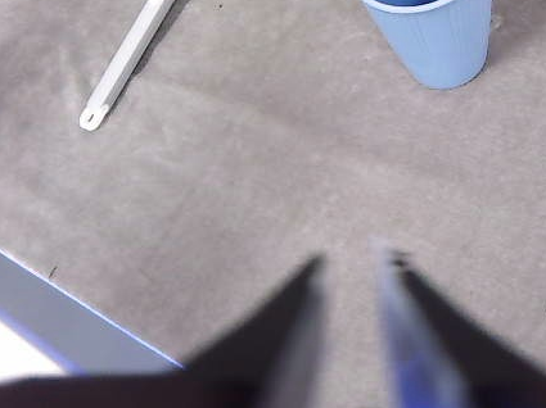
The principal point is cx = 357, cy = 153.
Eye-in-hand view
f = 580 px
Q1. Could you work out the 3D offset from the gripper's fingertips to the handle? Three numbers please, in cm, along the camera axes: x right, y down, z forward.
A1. -20.1, -9.2, 35.5

